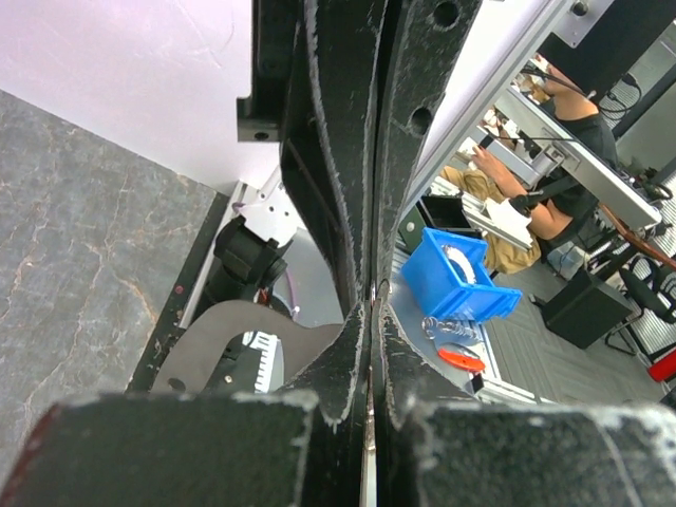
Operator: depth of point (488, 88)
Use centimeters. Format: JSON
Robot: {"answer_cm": 75.2}
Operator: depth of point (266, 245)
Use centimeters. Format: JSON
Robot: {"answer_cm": 55.5}
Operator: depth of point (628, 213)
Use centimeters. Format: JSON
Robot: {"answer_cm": 82.2}
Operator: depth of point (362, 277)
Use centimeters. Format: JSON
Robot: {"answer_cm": 15.8}
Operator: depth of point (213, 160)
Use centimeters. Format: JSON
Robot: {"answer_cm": 84.9}
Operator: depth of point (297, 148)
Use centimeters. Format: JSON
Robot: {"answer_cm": 17.6}
